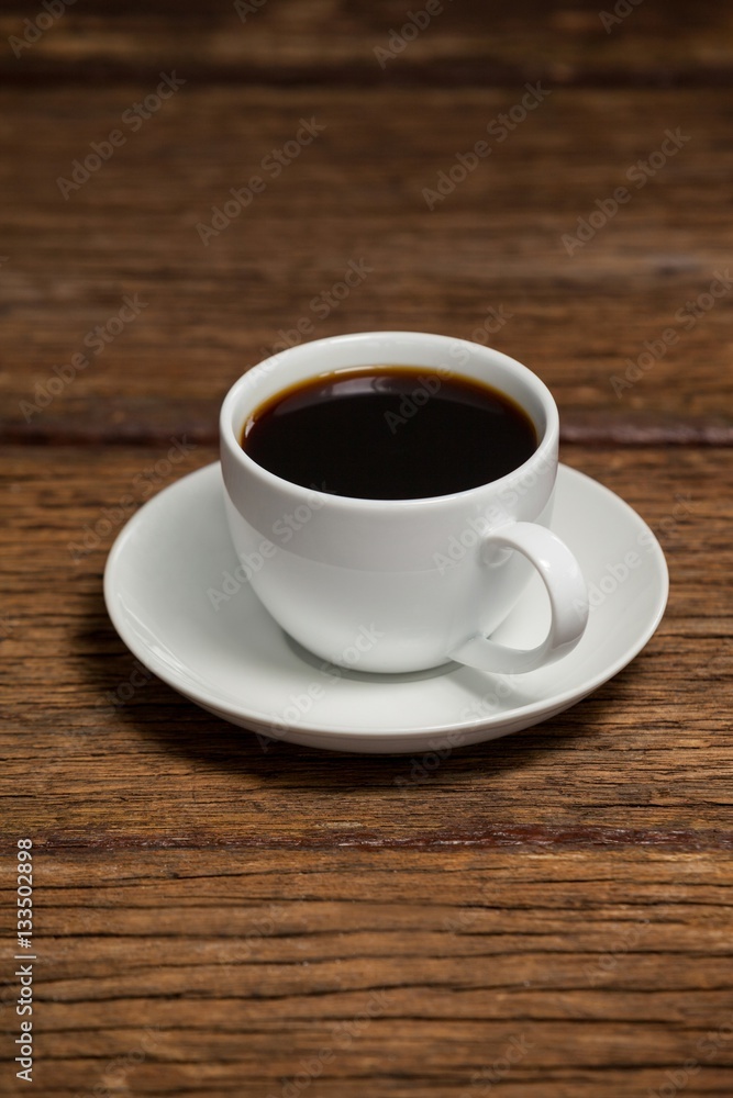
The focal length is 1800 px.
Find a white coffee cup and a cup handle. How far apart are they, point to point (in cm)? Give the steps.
White coffee cup: pixel (402, 542), depth ≈ 43.3 cm
Cup handle: pixel (559, 603), depth ≈ 43.2 cm
Difference in the image plane ≈ 4.0 cm
Depth difference = 43.3 − 43.2 = 0.1 cm
Total distance = √(difference in the image plane² + depth difference²) = √(4.0² + 0.1²) = 4.0 cm
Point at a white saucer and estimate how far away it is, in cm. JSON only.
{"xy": [351, 699], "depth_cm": 46.0}
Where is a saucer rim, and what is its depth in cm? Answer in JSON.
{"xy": [385, 734], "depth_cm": 42.2}
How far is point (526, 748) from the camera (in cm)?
45.5
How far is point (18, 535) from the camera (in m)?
0.545
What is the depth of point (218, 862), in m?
0.425
